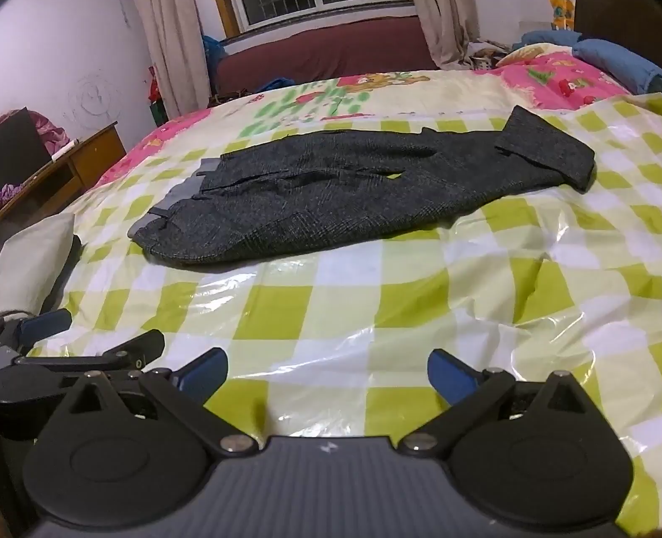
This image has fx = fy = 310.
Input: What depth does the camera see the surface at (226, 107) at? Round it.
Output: The camera is 44 inches from the surface at (226, 107).
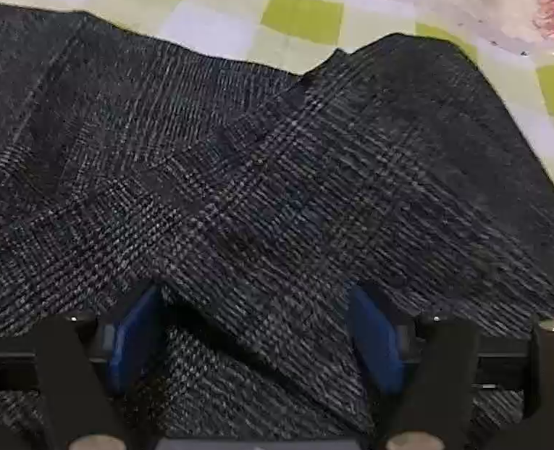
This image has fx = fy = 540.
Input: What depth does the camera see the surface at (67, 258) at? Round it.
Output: The camera is 6 inches from the surface at (67, 258).
